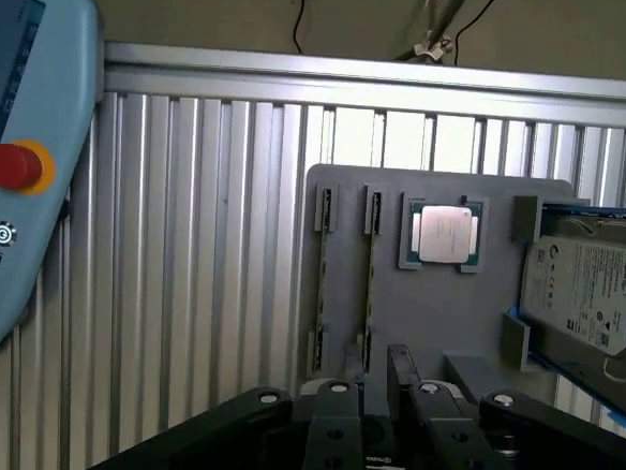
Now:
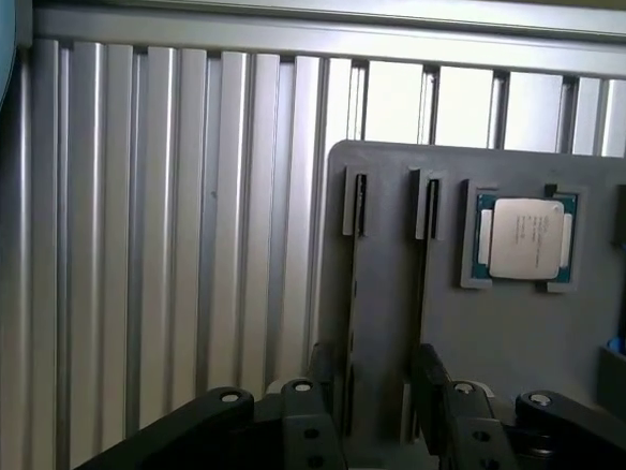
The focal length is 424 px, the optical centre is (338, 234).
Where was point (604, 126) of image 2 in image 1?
[505, 153]
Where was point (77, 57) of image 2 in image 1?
[130, 104]
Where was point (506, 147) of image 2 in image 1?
[434, 169]
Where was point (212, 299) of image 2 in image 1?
[224, 277]
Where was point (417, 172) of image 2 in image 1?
[367, 187]
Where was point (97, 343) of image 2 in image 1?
[141, 308]
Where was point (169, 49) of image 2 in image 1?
[195, 99]
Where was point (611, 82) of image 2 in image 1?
[510, 121]
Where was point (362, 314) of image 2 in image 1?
[331, 288]
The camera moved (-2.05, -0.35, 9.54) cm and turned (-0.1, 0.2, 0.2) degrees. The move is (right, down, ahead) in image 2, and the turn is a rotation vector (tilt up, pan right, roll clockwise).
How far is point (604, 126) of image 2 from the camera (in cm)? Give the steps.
Same point in image 1: (505, 153)
Lens distortion: small
Corrected for the turn = (505, 153) rotated by (0.1, -0.2, -0.2) degrees = (503, 152)
Shift in x = 503 - 604 = -101 px
Pixels from centre = 503 - 338 = 165 px
Depth = (focal length · move right - pixels from centre · move ahead) / shift = (424 · (-2.05) - 165 · 9.54) / (-101) = (-869.2 - 1574.1) / (-101) = -2443.3 / (-101) = 24.2 cm
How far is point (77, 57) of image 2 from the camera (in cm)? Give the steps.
Same point in image 1: (130, 104)
Lens distortion: small
Corrected for the turn = (130, 104) rotated by (0.1, -0.2, -0.2) degrees = (128, 104)
Shift in x = 128 - 77 = 51 px
Pixels from centre = 128 - 338 = -210 px
Depth = (focal length · move right - pixels from centre · move ahead) / shift = (424 · (-2.05) - (-210) · 9.54) / 51 = (-869.2 - (-2003.4)) / 51 = 1134.2 / 51 = 22.2 cm
